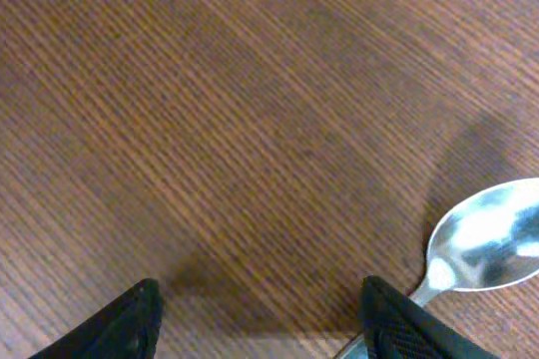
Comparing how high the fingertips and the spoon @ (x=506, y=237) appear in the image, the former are lower.
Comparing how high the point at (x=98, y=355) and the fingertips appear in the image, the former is lower.
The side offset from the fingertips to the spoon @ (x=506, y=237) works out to 3 in to the right.
